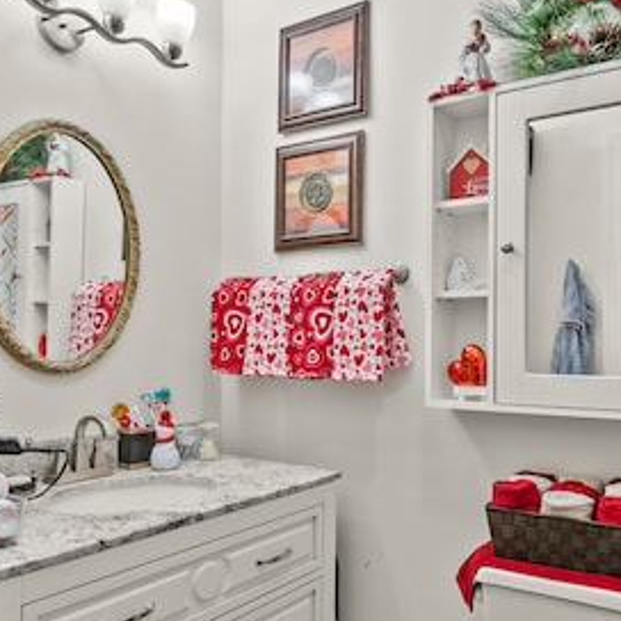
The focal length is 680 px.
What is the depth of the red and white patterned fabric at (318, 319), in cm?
201.8
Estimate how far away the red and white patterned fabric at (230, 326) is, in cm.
221.3
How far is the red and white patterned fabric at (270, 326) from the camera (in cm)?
211.5
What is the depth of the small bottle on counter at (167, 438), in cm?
200.4
